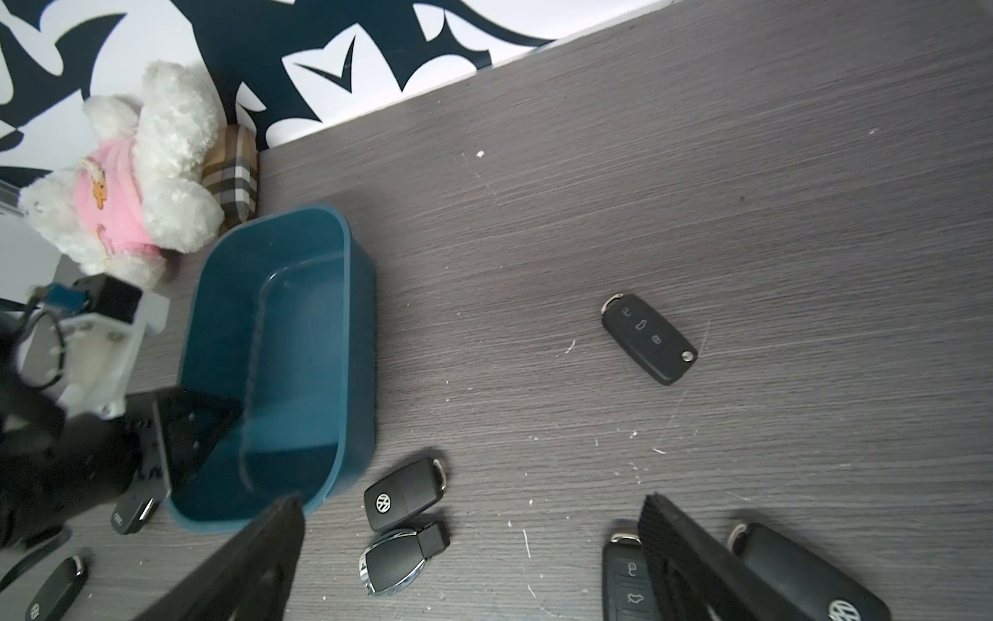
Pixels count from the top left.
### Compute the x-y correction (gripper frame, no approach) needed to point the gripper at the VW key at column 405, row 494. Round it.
0.06 m to the left, 0.15 m down.

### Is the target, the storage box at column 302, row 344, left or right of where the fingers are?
Left.

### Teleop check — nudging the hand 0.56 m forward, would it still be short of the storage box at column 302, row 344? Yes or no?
No.

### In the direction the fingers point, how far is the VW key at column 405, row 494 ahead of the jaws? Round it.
0.12 m.

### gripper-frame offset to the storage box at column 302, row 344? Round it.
0.19 m to the left, 0.10 m down, 0.24 m forward.

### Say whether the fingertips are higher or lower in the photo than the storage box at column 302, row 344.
Lower.

